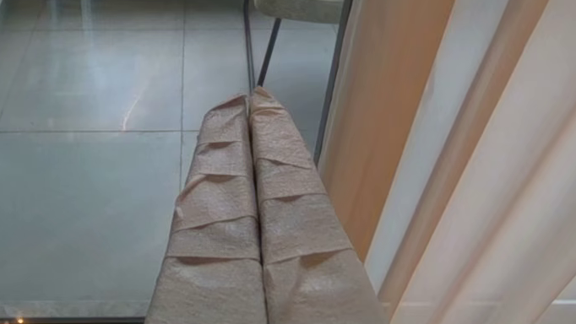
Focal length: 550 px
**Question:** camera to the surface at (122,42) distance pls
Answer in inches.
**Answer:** 72.8

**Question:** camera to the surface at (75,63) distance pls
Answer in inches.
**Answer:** 69.4

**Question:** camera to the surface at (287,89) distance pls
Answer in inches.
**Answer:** 67.9

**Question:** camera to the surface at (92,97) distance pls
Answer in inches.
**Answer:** 66.0

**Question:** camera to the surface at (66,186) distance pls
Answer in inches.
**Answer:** 57.1

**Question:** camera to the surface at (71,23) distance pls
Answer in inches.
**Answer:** 74.4

